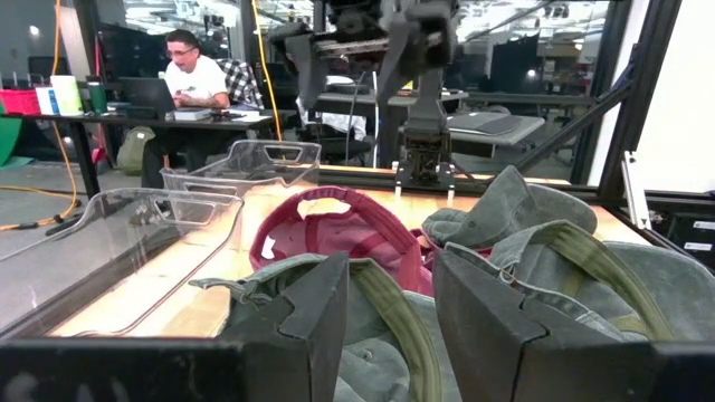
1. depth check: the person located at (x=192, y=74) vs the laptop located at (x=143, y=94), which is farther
The person.
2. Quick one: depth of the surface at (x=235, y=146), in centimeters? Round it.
70 cm.
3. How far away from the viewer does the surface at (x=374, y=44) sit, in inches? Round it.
15 in.
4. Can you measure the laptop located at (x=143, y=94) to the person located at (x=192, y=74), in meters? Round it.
0.62 m.
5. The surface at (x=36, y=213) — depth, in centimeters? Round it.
288 cm.
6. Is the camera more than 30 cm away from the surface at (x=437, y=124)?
Yes.
